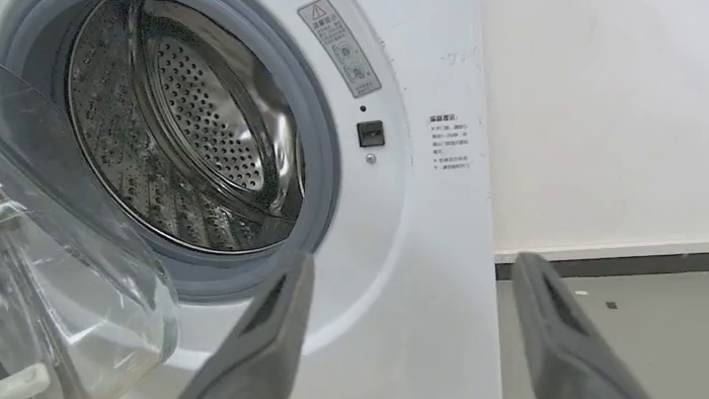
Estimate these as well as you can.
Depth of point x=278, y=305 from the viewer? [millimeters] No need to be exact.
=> 96
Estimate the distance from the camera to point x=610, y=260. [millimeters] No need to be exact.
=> 926
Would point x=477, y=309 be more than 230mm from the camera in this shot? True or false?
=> True
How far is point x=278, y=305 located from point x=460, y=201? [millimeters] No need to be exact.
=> 341
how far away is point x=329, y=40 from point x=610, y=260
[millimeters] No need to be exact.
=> 775
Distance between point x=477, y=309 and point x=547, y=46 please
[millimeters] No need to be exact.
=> 544
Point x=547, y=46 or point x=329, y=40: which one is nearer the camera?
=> point x=329, y=40
